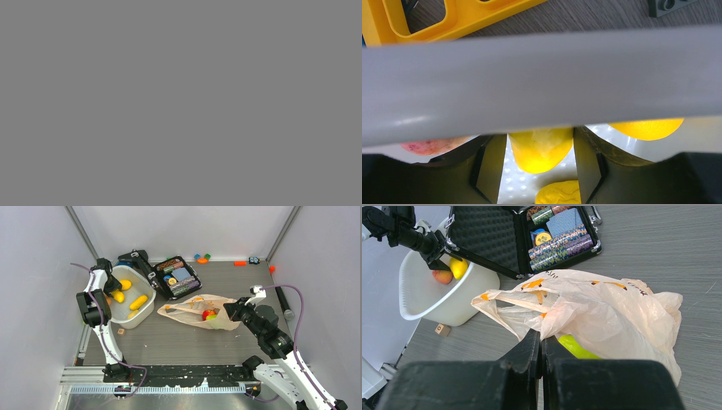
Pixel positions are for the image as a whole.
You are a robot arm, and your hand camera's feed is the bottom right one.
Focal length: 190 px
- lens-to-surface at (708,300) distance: 34.1 centimeters.
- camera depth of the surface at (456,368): 3.4 centimeters.
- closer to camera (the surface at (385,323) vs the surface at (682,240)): The surface at (682,240).
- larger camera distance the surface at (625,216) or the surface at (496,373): The surface at (625,216).
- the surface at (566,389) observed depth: 3.2 centimeters.
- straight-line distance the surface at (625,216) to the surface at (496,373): 58.1 centimeters.
